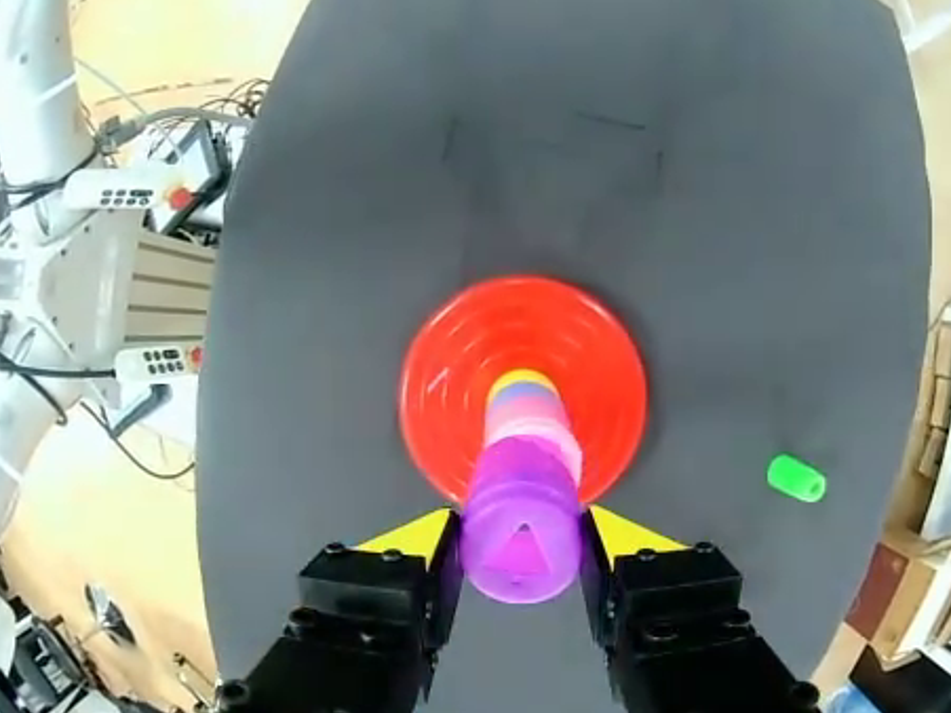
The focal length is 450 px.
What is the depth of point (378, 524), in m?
0.319
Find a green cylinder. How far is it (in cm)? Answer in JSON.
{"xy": [793, 477], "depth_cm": 30.3}
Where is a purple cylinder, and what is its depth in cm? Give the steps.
Pixel: (521, 513)
Edges: (464, 519), (578, 519)
Size in pixels = 578 - 464 = 114 px
Physical size ~ 3.2 cm
Distance from the camera = focal length * physical size / size in pixels = 450 * 3.2 / 114 = 12.6 cm
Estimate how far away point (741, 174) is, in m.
0.310
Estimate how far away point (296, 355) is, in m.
0.309
